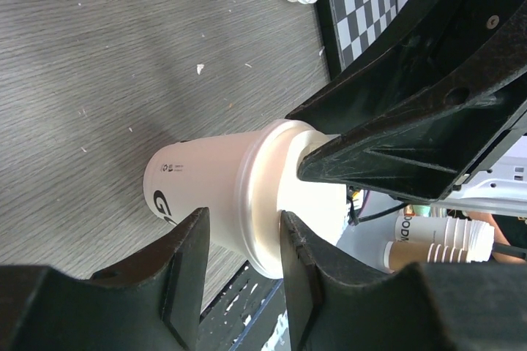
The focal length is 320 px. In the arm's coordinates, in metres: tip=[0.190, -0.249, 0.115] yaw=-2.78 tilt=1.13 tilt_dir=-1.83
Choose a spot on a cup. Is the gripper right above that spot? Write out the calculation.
Cup: pixel (228, 173)
Going straight down, the gripper lands at: (242, 215)
Error right in the image ≈ 0.005 m, ignoring height (the point only appears left of the landing spot because of the viewpoint)
Error up in the image ≈ 0.019 m
Image right, in the arm's axes = (cos(yaw), sin(yaw)) = (cos(-2.78), sin(-2.78)) = (-0.935, -0.354)
Image up, in the arm's axes = (-sin(yaw), cos(yaw)) = (0.354, -0.935)
Move = error right · image right + error up · image up = 0.005 · (-0.935, -0.354) + 0.019 · (0.354, -0.935) = (0.002, -0.020) m
Goal = tip + move = (0.190, -0.249) + (0.002, -0.020) = (0.192, -0.269) m
Length of the move = √(0.002² + (-0.020)²) = 0.02010 m
Lined up (within 0.02 m)? 0.02010 ≥ 0.02, so no
